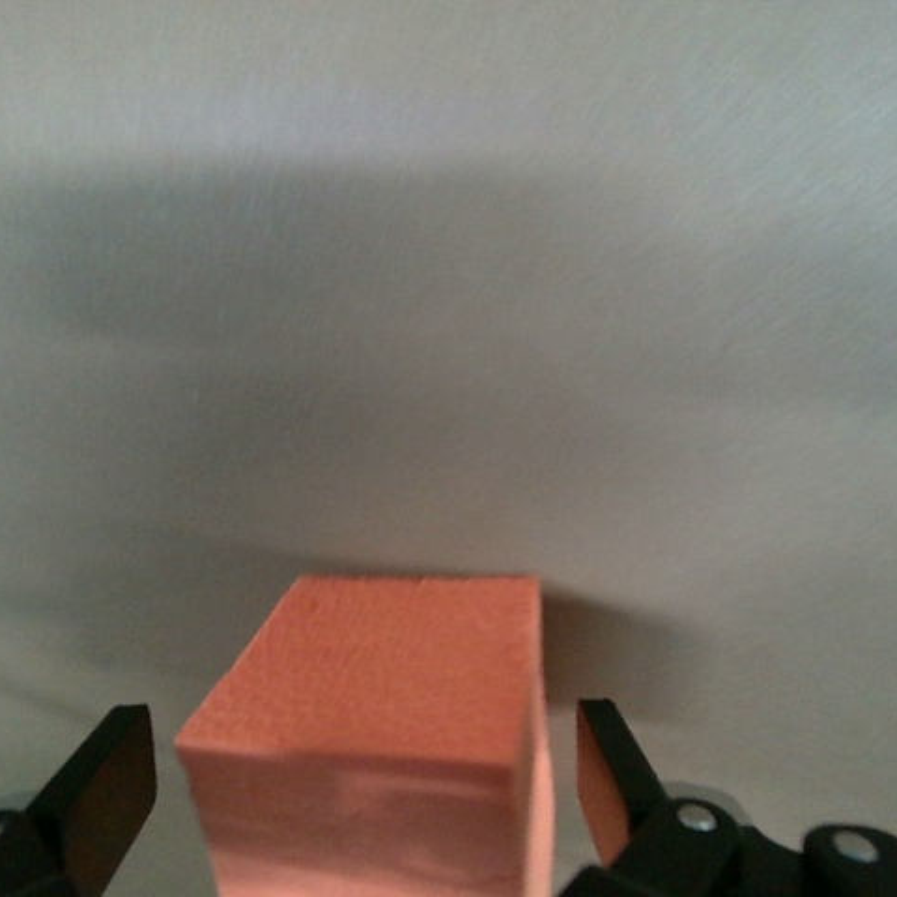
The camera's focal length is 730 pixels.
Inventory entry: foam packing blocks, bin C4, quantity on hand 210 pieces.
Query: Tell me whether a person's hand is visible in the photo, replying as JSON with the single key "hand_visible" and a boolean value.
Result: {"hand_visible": false}
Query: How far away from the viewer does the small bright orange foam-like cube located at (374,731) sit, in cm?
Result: 12.7 cm
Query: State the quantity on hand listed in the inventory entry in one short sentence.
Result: The quantity on hand is 210 pieces.
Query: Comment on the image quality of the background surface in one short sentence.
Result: The background surface looks soft and grainy, with blurry shadows across it.
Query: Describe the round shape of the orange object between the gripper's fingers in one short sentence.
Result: The orange object isn't round; it is a block with flat faces and straight edges.
